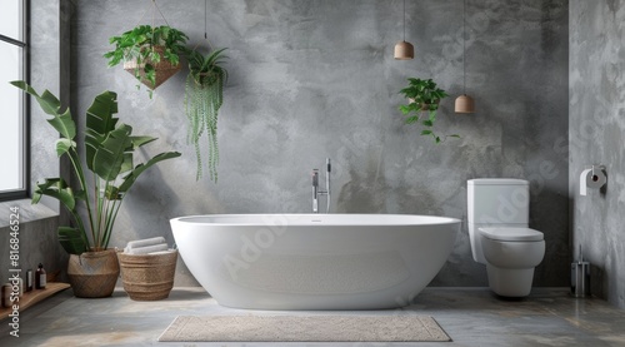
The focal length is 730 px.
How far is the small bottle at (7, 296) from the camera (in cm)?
444.5
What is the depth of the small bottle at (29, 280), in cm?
490.2
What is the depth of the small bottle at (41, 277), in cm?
498.4
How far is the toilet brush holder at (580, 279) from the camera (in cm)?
525.8
